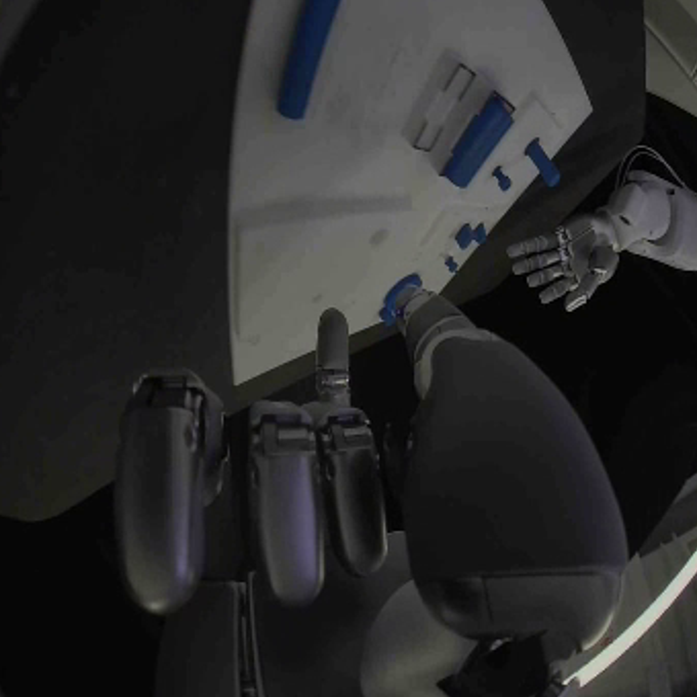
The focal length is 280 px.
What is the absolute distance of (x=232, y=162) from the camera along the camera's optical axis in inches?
5.12

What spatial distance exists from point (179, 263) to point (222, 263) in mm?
31

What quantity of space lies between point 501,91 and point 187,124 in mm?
218

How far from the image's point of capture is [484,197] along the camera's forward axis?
0.29m

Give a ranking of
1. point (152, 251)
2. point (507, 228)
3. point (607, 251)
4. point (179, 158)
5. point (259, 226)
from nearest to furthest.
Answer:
point (179, 158) < point (152, 251) < point (259, 226) < point (607, 251) < point (507, 228)

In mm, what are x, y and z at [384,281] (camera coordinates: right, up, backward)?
(44, 67, -340)

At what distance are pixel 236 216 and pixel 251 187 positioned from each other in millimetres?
18

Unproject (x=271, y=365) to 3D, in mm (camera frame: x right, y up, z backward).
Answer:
(-99, -17, -351)

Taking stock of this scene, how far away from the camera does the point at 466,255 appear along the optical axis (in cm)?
41.8

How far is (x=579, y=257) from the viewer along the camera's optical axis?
32.1 cm

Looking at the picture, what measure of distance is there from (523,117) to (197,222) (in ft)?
0.89

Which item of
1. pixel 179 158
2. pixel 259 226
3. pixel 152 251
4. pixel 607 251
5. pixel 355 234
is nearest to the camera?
pixel 179 158

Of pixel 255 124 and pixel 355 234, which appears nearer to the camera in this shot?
pixel 255 124

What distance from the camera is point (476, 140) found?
163 mm

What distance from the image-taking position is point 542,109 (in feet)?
0.60

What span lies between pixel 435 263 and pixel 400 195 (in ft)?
0.58

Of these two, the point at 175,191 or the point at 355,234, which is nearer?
the point at 175,191

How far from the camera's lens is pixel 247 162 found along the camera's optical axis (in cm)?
13.5

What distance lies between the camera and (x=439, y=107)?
0.485 feet

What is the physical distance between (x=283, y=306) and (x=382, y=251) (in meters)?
0.10

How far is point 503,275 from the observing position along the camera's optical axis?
2.301 ft

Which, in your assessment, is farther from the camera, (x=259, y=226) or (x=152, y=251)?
(x=259, y=226)

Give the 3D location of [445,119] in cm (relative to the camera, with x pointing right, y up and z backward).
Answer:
(6.2, 12.7, -15.7)
